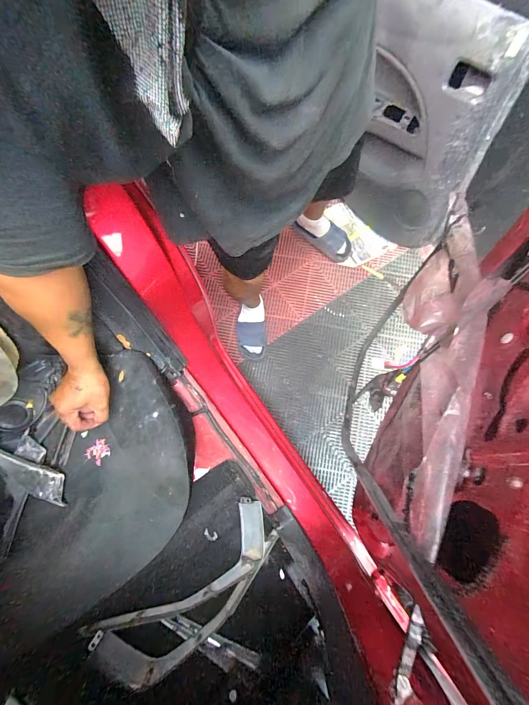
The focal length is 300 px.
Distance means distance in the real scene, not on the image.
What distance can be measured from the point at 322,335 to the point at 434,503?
3.014 feet

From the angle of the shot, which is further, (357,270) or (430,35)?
(357,270)

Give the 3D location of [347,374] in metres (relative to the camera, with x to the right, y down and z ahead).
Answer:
(0.335, 0.090, 1.223)

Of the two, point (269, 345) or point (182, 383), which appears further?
point (269, 345)

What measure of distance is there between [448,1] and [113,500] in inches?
56.32

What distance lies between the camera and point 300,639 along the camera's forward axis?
78.0 cm

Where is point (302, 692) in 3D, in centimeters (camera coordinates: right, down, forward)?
(9.0, 80.6, 71.8)

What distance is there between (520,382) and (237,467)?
64.8 centimetres

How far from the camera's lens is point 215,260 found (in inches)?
48.89

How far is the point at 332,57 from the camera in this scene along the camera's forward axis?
286 millimetres

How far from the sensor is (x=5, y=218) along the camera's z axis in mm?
275

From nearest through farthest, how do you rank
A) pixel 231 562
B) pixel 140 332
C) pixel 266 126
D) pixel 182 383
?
1. pixel 266 126
2. pixel 140 332
3. pixel 182 383
4. pixel 231 562

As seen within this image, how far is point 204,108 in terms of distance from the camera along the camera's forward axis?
0.270 meters

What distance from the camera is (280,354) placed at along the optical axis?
49.02 inches

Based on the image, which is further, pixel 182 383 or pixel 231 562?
pixel 231 562

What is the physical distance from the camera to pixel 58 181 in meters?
0.263

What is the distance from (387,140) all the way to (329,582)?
4.439 feet

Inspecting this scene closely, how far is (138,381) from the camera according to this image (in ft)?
2.066

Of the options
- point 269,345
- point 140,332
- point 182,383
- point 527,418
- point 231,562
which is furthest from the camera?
point 269,345

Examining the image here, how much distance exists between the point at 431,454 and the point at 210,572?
76.2 centimetres

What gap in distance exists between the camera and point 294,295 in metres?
1.290

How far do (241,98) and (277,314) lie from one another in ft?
3.302

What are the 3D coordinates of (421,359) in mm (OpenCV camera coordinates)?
(278, 12, 539)
